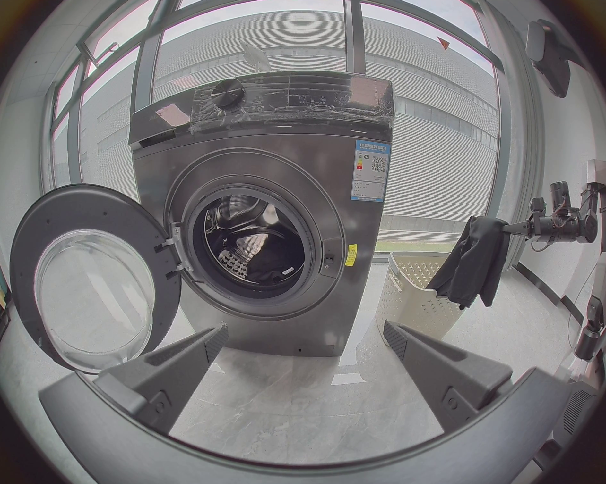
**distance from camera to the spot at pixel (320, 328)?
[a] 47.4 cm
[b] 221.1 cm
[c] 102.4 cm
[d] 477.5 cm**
[a] 47.4 cm

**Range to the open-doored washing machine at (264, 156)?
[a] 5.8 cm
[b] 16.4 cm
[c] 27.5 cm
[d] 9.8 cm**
[c] 27.5 cm

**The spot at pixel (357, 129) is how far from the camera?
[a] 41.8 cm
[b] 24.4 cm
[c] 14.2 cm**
[b] 24.4 cm

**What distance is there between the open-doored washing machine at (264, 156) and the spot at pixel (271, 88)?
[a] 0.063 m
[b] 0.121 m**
[b] 0.121 m

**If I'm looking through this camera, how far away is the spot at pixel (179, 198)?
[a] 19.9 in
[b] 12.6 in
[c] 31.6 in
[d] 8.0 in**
[b] 12.6 in

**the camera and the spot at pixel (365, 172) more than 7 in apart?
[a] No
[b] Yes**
[b] Yes

